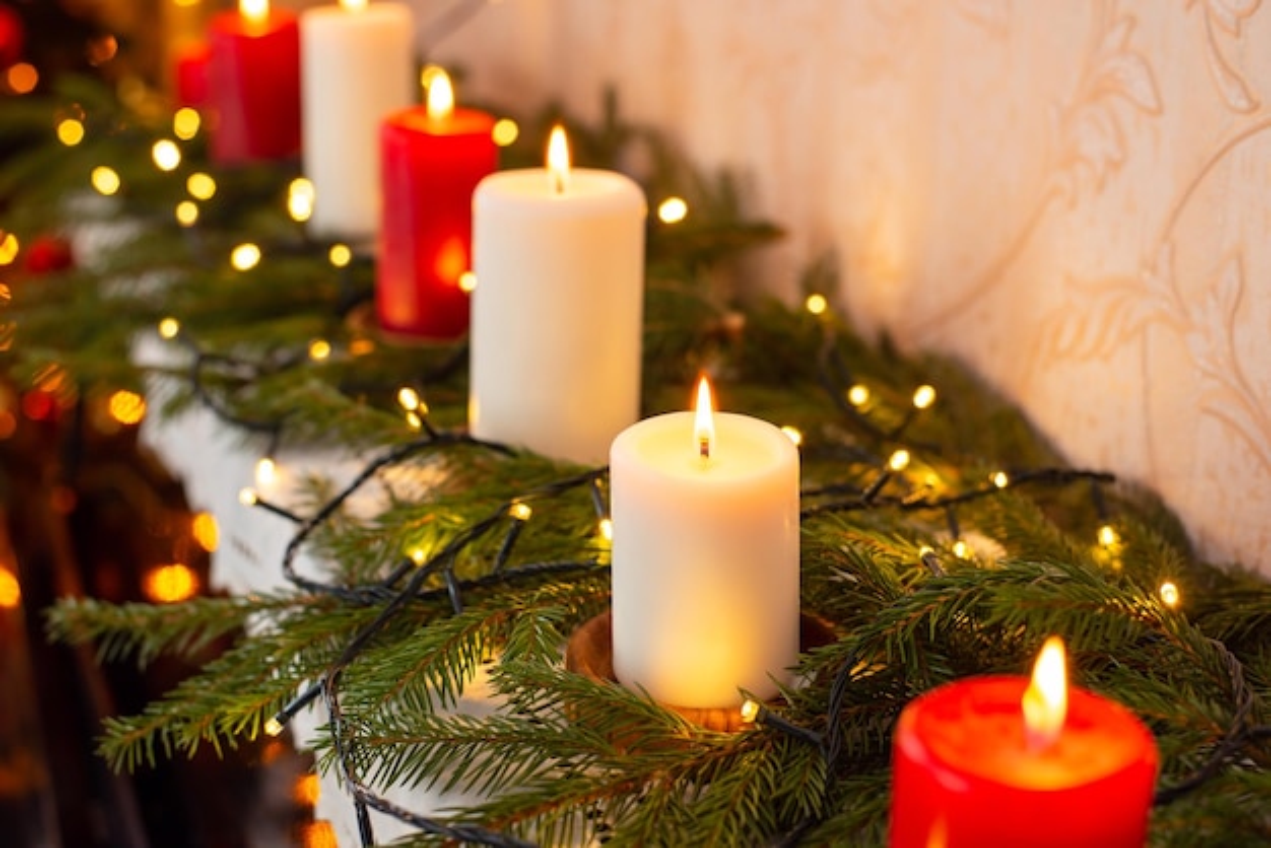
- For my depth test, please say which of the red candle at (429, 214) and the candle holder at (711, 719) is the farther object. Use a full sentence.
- Checking the red candle at (429, 214) against the candle holder at (711, 719), the farther from the camera turns out to be the red candle.
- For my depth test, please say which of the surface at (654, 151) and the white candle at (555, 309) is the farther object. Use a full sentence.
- Checking the surface at (654, 151) against the white candle at (555, 309), the farther from the camera turns out to be the surface at (654, 151).
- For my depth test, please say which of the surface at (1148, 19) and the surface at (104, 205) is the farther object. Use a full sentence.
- Checking the surface at (1148, 19) against the surface at (104, 205), the farther from the camera turns out to be the surface at (104, 205).
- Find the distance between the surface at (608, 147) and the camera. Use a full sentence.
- From the look of it, the surface at (608, 147) is 1.53 metres from the camera.
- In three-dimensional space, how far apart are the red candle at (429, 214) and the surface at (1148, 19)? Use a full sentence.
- A straight line from the red candle at (429, 214) to the surface at (1148, 19) would be 0.38 metres long.
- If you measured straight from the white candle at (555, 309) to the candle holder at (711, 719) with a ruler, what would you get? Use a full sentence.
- The vector from the white candle at (555, 309) to the candle holder at (711, 719) has a length of 0.24 metres.
